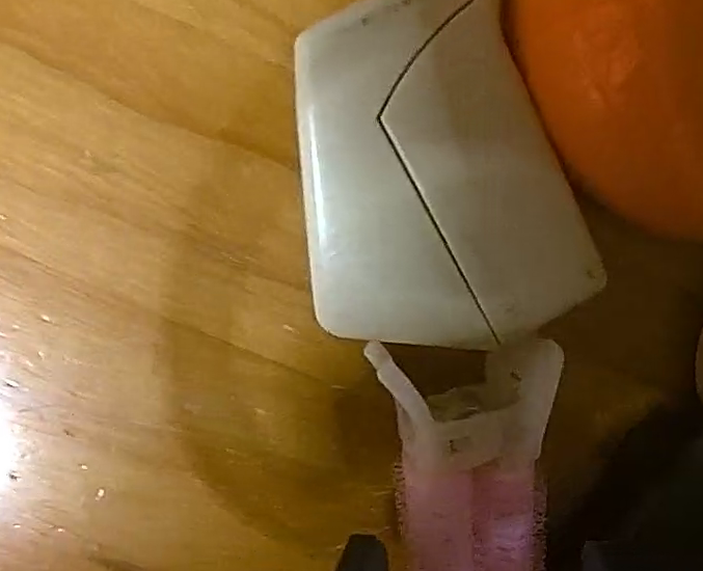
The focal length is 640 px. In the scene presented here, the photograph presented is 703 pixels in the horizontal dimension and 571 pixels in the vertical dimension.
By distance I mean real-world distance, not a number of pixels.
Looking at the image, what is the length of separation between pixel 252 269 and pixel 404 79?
0.05 metres

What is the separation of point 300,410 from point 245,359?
1.5 cm

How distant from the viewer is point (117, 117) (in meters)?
0.11

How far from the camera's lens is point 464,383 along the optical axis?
12.2 cm

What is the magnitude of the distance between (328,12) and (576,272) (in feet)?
0.21

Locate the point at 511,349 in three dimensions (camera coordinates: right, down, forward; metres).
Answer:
(0.028, 0.011, 0.108)

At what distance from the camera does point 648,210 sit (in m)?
0.09

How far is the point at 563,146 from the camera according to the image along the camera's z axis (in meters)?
0.09

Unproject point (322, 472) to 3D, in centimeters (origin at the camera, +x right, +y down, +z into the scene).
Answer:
(-0.6, 3.7, 12.5)

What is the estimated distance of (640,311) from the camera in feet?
0.41

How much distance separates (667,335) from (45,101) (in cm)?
13.7

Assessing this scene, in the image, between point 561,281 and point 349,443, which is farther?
point 349,443

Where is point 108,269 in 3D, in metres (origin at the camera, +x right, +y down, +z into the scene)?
(-0.046, -0.004, 0.114)

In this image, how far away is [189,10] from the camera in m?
0.11

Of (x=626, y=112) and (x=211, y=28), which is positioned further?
(x=211, y=28)

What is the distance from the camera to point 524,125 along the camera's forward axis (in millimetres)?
92

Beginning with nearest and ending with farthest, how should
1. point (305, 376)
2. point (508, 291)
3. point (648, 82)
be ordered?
point (648, 82), point (508, 291), point (305, 376)

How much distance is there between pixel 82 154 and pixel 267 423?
0.06m

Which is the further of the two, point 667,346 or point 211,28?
point 667,346

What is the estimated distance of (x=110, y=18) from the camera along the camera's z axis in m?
0.11

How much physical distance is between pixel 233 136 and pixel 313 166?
0.089 ft

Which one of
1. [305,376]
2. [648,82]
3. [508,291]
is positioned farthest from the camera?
[305,376]

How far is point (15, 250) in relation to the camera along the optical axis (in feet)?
0.36
